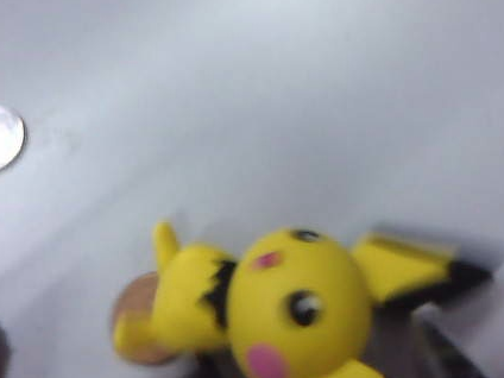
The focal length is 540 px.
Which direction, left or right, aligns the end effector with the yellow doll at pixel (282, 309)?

Right

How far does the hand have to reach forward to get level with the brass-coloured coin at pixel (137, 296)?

~2.5 cm

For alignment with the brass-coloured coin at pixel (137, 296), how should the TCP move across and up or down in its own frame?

Left by 2.1 cm, down by 2.3 cm

